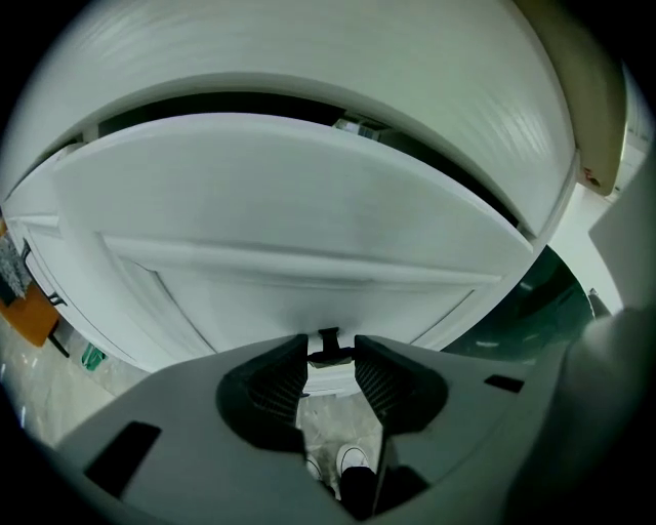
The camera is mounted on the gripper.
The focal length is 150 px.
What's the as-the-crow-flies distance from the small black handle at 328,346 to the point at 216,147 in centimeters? 11.6 cm
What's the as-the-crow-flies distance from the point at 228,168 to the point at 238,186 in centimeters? 0.6 cm
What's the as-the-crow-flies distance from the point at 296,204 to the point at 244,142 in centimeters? 2.4 cm
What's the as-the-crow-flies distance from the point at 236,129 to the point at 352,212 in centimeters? 4.3 cm
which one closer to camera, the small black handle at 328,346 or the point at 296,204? the point at 296,204
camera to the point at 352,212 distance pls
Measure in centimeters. 5.2 cm
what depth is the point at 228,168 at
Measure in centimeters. 3.6 cm
